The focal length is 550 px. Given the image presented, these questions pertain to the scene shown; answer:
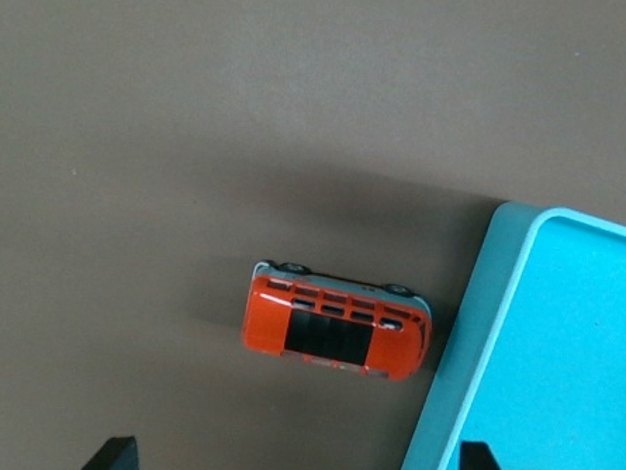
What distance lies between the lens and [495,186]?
13.91 inches

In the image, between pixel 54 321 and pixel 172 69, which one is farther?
pixel 54 321

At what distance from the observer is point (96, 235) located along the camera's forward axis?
15.04 inches

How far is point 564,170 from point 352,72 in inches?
5.97

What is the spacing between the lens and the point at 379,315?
328 mm

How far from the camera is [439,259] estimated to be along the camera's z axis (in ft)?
1.202

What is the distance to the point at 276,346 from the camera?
1.090ft

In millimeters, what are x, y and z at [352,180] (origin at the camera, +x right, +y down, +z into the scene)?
(26, -35, 361)

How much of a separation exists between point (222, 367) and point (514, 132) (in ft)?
0.844

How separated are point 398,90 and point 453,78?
3.5cm

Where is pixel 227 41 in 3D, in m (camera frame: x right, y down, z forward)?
(-0.054, -0.122, 0.350)

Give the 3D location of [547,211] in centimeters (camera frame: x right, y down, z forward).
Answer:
(11.2, -1.1, 25.5)

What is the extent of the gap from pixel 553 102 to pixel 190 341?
293 mm

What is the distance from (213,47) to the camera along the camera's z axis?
35.2 centimetres

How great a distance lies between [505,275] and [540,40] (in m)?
0.159

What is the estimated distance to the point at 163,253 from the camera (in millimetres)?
381

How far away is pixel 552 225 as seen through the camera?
0.352 m

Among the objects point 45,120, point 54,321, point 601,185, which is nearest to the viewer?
point 601,185

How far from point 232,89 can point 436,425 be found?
0.247 m

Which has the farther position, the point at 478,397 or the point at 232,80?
the point at 478,397

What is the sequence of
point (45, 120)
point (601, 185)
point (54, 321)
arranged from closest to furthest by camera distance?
point (601, 185)
point (45, 120)
point (54, 321)

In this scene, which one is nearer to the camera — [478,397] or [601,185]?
[601,185]

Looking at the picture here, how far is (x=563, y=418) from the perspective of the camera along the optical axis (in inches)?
14.90
